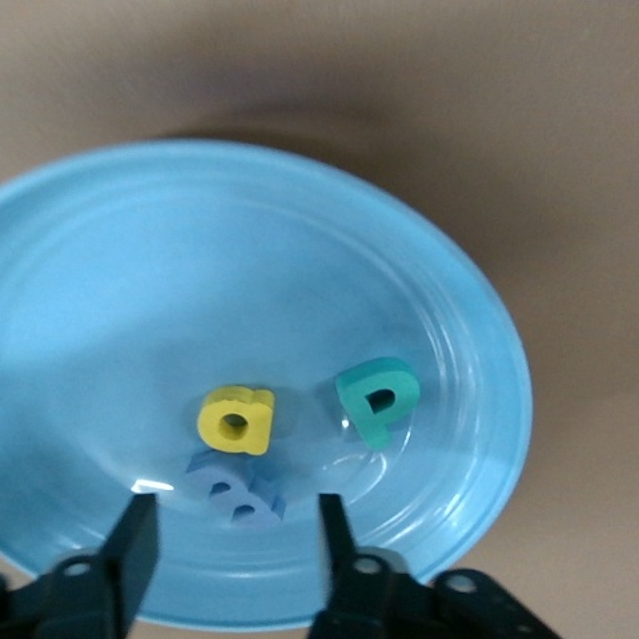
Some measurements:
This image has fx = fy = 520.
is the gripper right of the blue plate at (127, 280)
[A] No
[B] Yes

[B]

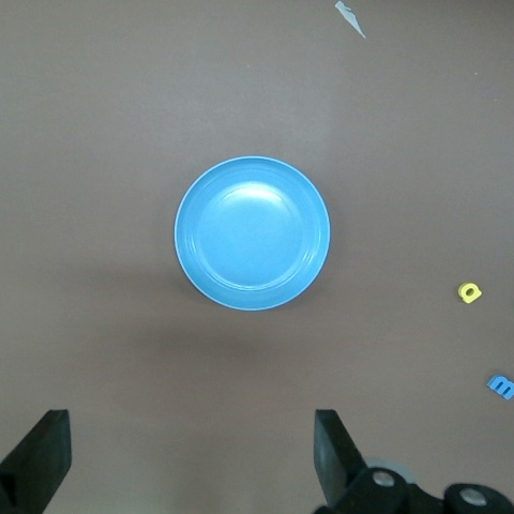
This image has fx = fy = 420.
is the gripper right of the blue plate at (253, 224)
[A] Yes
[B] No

[B]

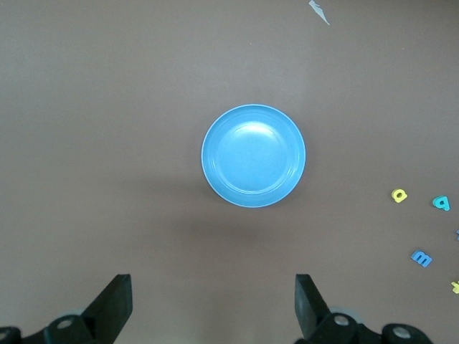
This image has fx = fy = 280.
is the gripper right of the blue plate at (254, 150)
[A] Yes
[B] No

[B]

